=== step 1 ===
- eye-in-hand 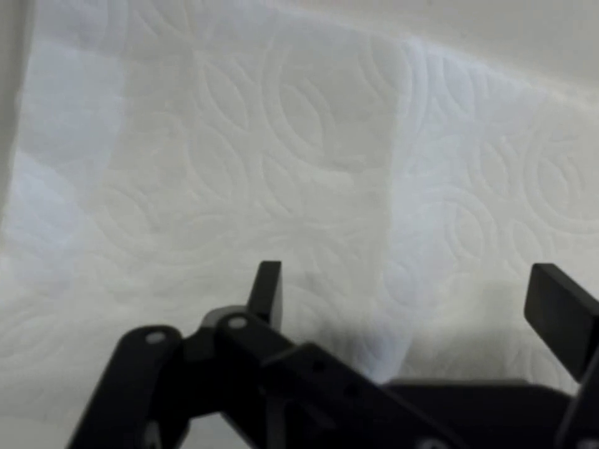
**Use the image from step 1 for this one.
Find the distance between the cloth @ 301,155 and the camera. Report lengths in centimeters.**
17.4 cm

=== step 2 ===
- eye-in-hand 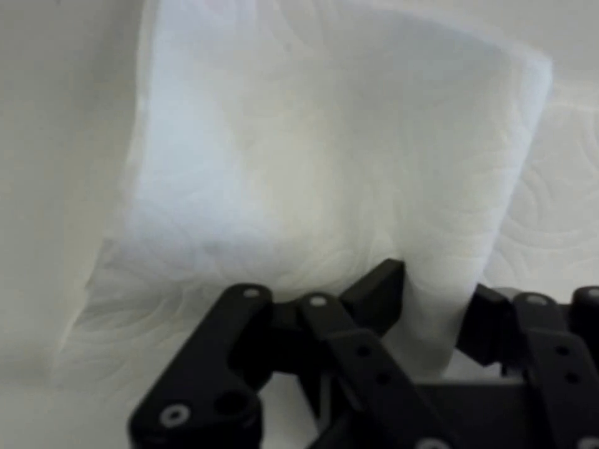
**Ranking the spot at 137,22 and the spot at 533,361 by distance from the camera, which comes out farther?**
the spot at 137,22

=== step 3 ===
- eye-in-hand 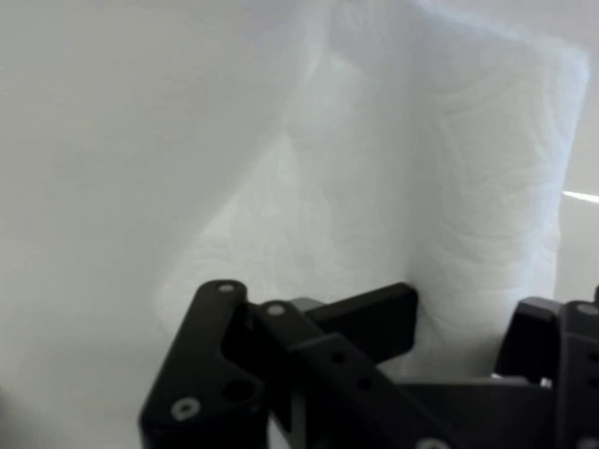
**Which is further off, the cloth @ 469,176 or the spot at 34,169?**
the spot at 34,169

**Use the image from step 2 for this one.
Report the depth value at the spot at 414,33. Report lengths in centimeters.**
13.9 cm

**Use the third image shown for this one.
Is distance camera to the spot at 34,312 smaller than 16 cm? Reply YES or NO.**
NO

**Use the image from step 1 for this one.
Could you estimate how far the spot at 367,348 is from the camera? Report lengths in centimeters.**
19.4 cm

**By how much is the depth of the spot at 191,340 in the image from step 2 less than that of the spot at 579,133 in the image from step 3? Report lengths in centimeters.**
10.2 cm

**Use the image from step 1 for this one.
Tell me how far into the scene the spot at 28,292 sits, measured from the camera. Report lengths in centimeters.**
18.0 cm

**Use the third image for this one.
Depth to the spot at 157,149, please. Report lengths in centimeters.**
20.1 cm

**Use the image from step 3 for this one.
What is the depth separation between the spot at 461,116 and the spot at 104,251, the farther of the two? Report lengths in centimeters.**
7.5 cm

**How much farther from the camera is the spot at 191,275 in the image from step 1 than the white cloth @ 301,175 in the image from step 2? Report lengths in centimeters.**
2.9 cm

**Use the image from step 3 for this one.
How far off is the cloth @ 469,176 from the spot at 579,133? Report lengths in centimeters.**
11.0 cm

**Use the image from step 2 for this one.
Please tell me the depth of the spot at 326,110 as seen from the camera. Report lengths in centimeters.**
14.9 cm

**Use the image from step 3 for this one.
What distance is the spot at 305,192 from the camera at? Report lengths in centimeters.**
20.4 cm

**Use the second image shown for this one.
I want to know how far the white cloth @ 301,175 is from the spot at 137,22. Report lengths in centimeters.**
6.8 cm

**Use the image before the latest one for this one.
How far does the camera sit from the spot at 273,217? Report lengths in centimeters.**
15.4 cm

